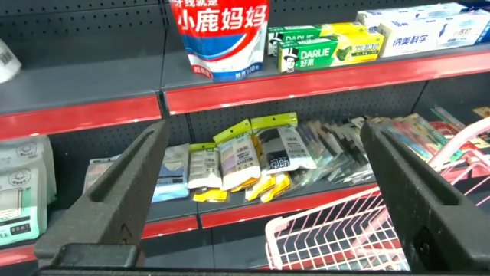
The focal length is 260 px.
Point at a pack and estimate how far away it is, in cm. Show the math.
Pixel: (222, 25)
Endpoints: (182, 41), (265, 41)
Apparent size = 265 - 182 = 83 px
True size ≈ 13.1 cm
Distance from the camera = focal length × true size / apparent size = 260 × 13.1 / 83 = 41.0 cm
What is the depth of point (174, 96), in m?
0.420
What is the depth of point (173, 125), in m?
0.844
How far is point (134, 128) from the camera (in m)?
0.848
